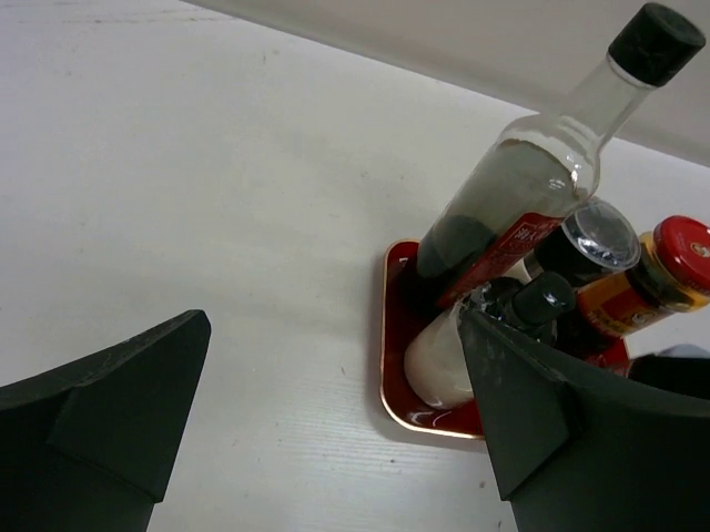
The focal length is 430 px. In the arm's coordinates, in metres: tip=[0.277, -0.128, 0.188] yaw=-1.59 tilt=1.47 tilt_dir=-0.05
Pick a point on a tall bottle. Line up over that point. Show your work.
Tall bottle: at (521, 188)
Spot straight below the gripper: (261, 436)
Error right in the picture ≈ 0.114 m
Error up in the picture ≈ 0.107 m
Picture right, in the arm's axes = (cos(yaw), sin(yaw)) = (cos(-1.59), sin(-1.59)) = (-0.019, -1.000)
Picture up, in the arm's axes = (-sin(yaw), cos(yaw)) = (1.000, -0.019)
Move = error right × picture right + error up × picture up = 0.114 × (-0.019, -1.000) + 0.107 × (1.000, -0.019) = (0.105, -0.116) m
New position = tip + move = (0.277, -0.128) + (0.105, -0.116) = (0.382, -0.244) m
Distance to move = √(0.105² + (-0.116)²) = 0.156 m
Lined up before the move (within 0.02 m)? 0.156 ≥ 0.02, so no
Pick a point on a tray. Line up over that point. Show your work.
Tray: at (402, 405)
Spot straight below the gripper: (261, 436)
Error right in the picture ≈ 0.101 m
Error up in the picture ≈ 0.027 m
Picture right, in the arm's axes = (cos(yaw), sin(yaw)) = (cos(-1.59), sin(-1.59)) = (-0.019, -1.000)
Picture up, in the arm's axes = (-sin(yaw), cos(yaw)) = (1.000, -0.019)
Move = error right × picture right + error up × picture up = 0.101 × (-0.019, -1.000) + 0.027 × (1.000, -0.019) = (0.025, -0.102) m
New position = tip + move = (0.277, -0.128) + (0.025, -0.102) = (0.302, -0.230) m
Distance to move = √(0.025² + (-0.102)²) = 0.105 m
Lined up before the move (within 0.02 m)? 0.105 ≥ 0.02, so no
